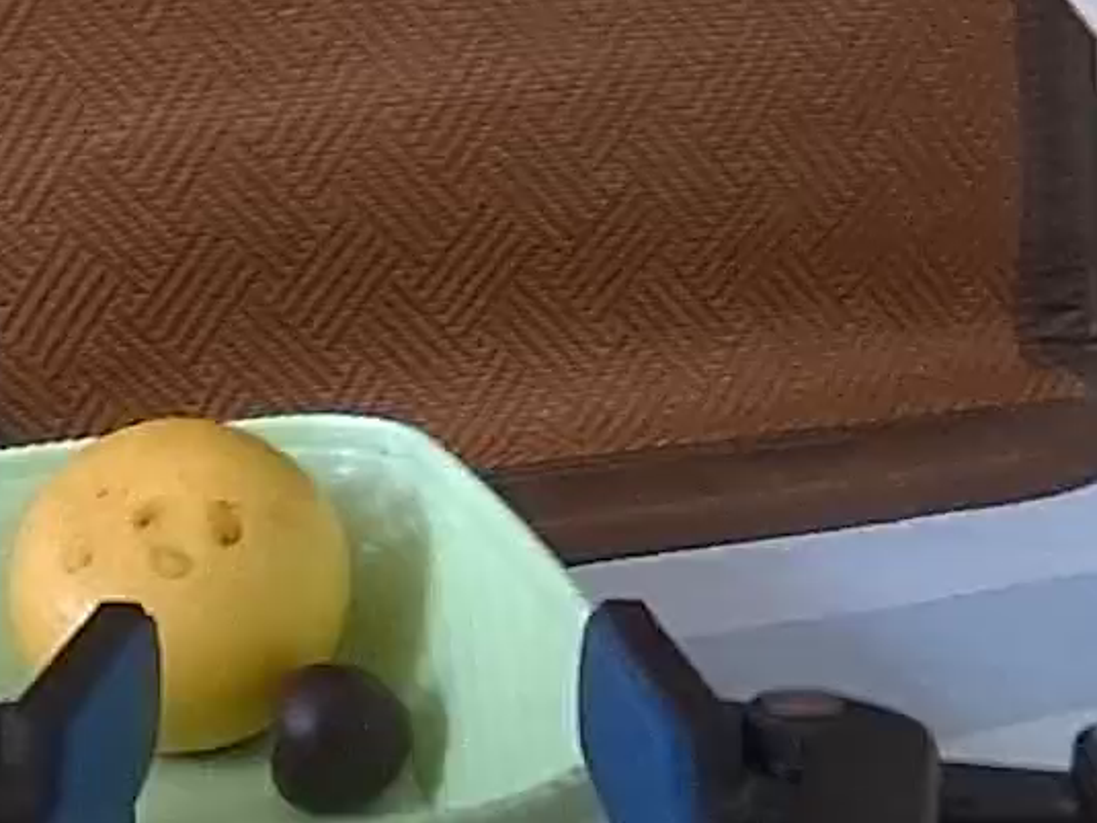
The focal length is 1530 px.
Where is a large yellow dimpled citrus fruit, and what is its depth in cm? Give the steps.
Pixel: (195, 528)
Edges: (43, 486), (316, 660)
Apparent span = √((316 - 43)² + (660 - 486)²) = 324 px
Actual span ≈ 6.0 cm
Depth = focal length × actual span / apparent span = 1530 × 6.0 / 324 = 28.3 cm
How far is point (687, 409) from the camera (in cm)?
44.7
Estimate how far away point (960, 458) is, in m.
0.396
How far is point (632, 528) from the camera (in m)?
0.392
